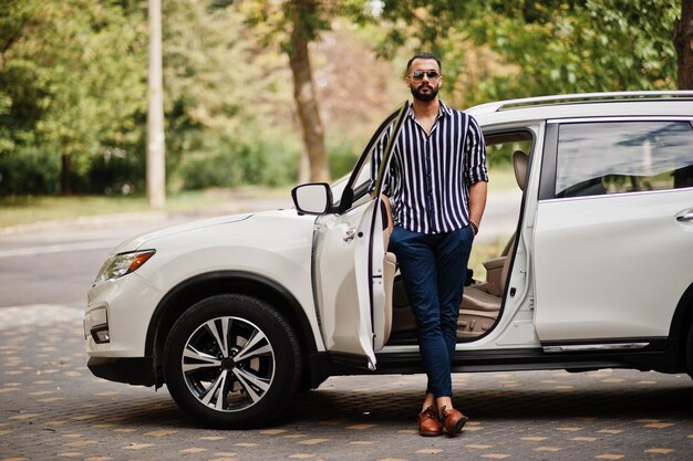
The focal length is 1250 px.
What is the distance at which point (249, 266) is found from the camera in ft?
21.6

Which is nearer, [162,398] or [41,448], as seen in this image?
[41,448]

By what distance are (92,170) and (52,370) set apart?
34133 millimetres

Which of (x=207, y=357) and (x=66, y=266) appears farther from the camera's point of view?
(x=66, y=266)

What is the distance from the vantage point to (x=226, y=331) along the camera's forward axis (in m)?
6.57

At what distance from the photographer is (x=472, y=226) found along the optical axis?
6.38 metres

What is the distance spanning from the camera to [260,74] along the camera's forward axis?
50.2 meters

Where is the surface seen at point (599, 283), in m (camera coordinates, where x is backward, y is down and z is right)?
(-6.35, 0.27, 1.29)

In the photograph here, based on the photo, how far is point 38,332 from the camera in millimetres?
11500

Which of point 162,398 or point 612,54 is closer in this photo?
point 162,398

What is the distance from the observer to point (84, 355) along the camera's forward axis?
998 cm

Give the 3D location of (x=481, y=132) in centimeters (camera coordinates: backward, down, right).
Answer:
(-637, -50, 69)

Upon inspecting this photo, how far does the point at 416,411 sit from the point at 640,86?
8.48 meters

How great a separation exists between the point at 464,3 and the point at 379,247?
33.3 feet

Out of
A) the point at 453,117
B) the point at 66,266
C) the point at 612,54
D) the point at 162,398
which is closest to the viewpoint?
the point at 453,117

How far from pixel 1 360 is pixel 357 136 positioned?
54183 millimetres

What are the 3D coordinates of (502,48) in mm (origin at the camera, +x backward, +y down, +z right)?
(-16016, -2344, 1996)

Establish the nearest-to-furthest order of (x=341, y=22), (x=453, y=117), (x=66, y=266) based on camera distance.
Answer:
(x=453, y=117) → (x=66, y=266) → (x=341, y=22)

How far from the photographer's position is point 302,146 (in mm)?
50594

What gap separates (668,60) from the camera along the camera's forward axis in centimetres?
1298

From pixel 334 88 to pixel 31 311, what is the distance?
53.0m

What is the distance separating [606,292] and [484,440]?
3.22 ft

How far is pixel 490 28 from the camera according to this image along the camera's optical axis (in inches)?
641
